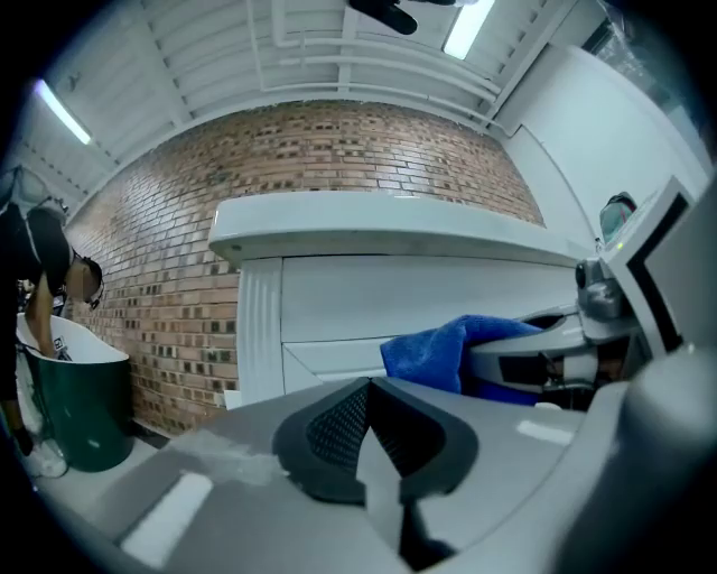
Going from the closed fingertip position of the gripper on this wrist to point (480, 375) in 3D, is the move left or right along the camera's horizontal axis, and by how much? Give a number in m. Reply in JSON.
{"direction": "right", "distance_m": 0.081}

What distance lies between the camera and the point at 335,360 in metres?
0.160

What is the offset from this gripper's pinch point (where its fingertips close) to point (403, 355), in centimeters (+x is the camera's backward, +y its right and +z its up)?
(-1.5, 2.2, 0.4)

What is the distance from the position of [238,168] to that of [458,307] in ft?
4.020

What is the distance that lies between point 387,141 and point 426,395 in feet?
4.247

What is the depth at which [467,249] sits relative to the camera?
0.185 metres

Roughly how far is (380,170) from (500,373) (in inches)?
39.63

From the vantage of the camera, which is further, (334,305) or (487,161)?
(487,161)

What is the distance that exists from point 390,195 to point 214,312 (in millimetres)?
783

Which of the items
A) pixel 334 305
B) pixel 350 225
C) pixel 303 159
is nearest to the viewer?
pixel 350 225

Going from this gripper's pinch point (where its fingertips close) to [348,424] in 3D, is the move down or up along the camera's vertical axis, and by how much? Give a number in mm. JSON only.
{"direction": "down", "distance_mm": 20}

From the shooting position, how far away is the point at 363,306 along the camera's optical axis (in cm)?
17.6

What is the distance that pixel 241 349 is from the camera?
0.148m

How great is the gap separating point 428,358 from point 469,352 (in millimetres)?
36

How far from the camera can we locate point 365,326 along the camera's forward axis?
172 mm

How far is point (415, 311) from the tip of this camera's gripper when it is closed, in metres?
0.092

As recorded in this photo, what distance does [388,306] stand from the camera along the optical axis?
0.588ft

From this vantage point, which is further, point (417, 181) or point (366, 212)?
point (417, 181)

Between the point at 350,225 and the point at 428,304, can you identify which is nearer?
the point at 350,225

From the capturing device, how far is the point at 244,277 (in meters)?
0.164

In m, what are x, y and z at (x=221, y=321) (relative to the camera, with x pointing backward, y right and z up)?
(-0.561, -0.579, -0.119)

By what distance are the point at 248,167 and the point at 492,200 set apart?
1.534m

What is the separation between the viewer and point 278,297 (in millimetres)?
165

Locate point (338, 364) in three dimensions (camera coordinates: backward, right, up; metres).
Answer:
(-0.159, -0.025, -0.073)

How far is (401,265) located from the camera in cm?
19.1

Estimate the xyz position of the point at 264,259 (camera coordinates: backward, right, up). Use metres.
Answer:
(-0.170, -0.110, 0.036)

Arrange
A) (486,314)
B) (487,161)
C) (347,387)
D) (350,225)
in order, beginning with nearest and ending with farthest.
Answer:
(347,387)
(350,225)
(486,314)
(487,161)
